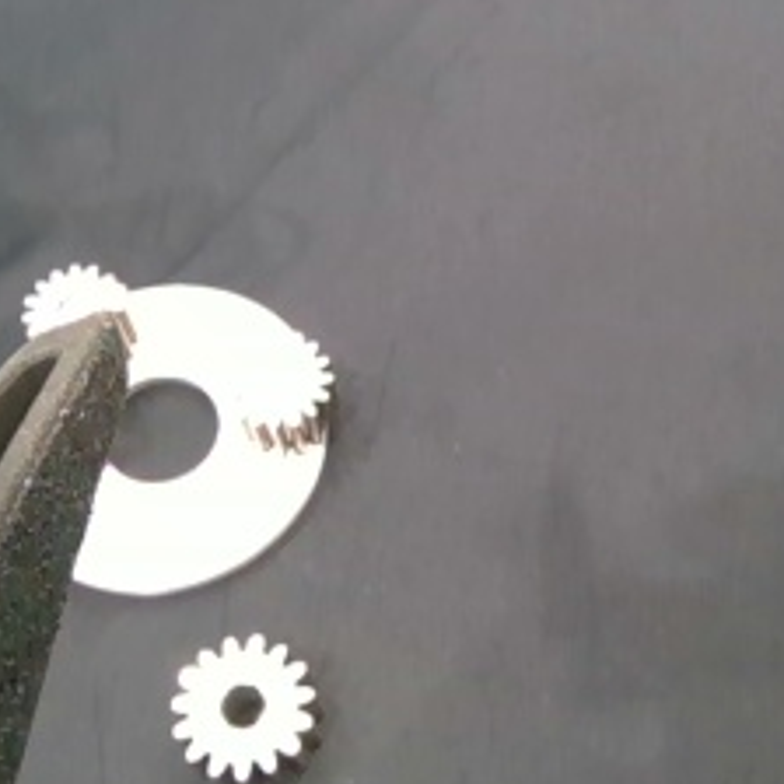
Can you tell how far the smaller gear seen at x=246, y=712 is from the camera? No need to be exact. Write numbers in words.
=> forty-three centimetres
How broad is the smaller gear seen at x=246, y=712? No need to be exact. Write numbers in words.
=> five centimetres
